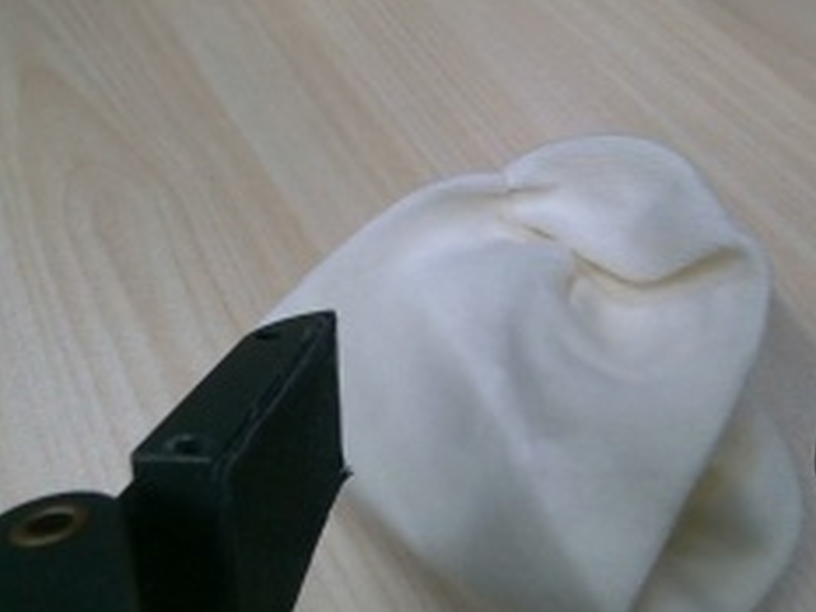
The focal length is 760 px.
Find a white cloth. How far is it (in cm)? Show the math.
Location: (548, 295)
Edges: (369, 510), (764, 313)
Span in pixels = √((764 - 369)² + (510 - 313)²) = 441 px
Physical span ≈ 7.4 cm
Distance from the camera = focal length · physical span / span in pixels = 760 · 7.4 / 441 = 12.8 cm
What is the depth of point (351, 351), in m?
0.143
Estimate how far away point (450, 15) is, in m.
0.194
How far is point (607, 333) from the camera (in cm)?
13.1
